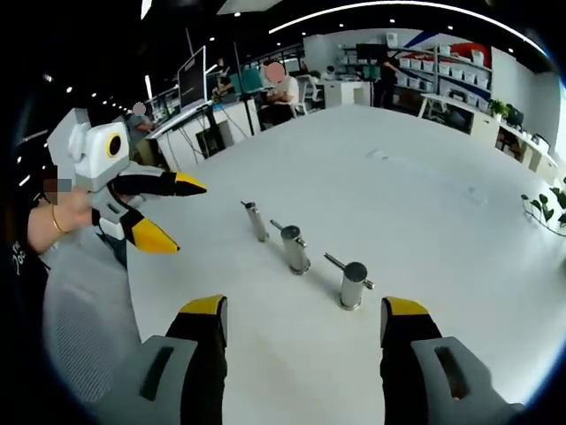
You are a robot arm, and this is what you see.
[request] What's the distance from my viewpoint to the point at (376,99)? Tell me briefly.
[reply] Looks like 3.248 m.
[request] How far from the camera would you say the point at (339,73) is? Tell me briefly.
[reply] Roughly 3.876 m from the viewpoint.
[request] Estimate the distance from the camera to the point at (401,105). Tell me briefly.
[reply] Maybe 3.785 m.
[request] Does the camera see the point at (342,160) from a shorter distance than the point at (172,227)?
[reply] no
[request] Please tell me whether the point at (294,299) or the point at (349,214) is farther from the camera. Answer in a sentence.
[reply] The point at (349,214) sits farther back.
